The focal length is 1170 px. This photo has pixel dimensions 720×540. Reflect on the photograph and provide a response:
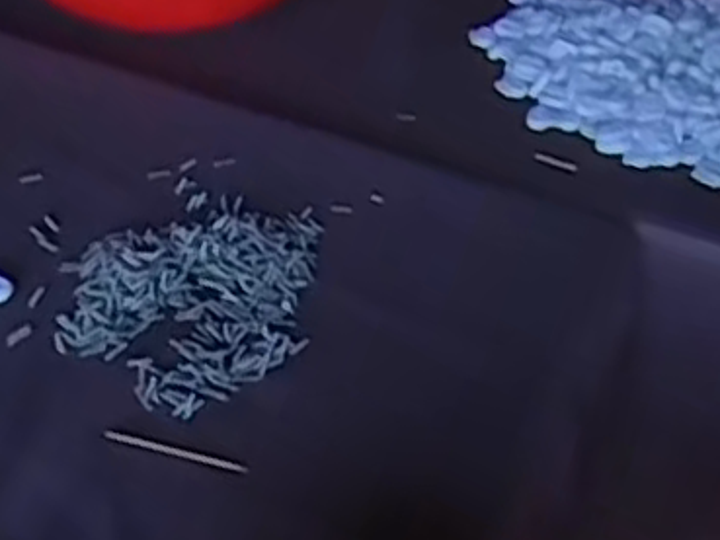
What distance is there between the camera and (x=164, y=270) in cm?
56.1

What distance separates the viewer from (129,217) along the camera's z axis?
1.965 ft

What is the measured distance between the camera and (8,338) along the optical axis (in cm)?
53.2

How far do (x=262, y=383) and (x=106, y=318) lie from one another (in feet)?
0.27

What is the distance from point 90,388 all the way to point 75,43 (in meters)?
0.34

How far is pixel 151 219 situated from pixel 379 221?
11.8 cm

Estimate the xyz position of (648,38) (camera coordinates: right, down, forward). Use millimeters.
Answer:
(189, -152, 753)

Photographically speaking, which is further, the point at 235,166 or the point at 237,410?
the point at 235,166

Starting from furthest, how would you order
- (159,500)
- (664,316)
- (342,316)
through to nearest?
1. (664,316)
2. (342,316)
3. (159,500)

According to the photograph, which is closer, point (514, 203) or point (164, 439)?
point (164, 439)

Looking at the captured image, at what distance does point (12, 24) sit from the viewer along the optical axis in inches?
30.43

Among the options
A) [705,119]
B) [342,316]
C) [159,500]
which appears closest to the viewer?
[159,500]

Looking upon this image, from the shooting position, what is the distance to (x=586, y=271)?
624 mm

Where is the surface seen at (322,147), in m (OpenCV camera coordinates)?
(-0.021, -0.068, 0.648)

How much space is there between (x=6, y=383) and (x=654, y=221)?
34.4 cm

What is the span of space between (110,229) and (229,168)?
0.08 metres

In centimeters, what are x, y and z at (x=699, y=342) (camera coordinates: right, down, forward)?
(17.8, 3.8, 61.1)

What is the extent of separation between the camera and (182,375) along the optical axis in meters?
0.52

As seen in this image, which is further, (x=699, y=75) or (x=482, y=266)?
(x=699, y=75)

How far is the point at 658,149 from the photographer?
0.68 metres

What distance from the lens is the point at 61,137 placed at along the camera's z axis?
65.5 cm

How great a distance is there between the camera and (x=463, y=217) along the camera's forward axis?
0.63 meters

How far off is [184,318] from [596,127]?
0.966ft
